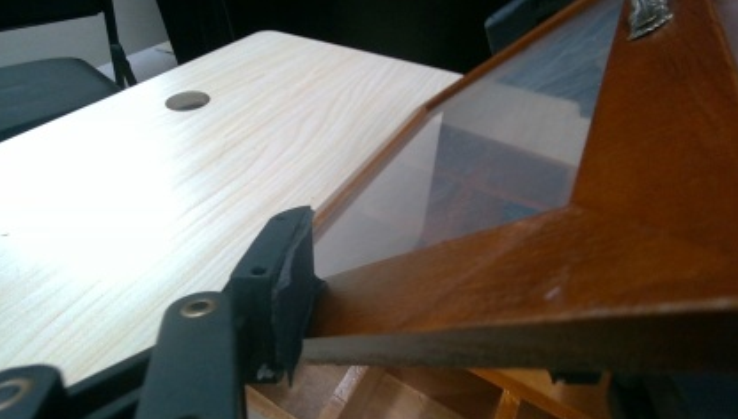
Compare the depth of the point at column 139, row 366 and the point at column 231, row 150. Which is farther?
the point at column 231, row 150
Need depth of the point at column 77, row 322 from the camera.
24.2cm
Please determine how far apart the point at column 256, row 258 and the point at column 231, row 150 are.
32.9cm
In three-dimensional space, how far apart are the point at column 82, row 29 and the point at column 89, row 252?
162.8cm
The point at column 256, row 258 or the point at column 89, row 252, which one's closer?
the point at column 256, row 258
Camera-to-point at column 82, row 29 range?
145.2cm
